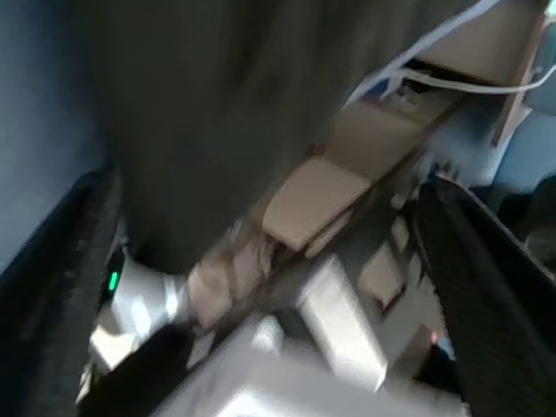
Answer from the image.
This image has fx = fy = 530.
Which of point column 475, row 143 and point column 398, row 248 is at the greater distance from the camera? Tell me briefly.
Point column 475, row 143, I'd say.
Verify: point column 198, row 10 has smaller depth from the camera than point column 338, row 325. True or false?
True
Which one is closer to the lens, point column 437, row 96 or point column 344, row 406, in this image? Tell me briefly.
Point column 344, row 406 is closer to the camera.
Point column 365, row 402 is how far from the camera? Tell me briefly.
31.7 cm.
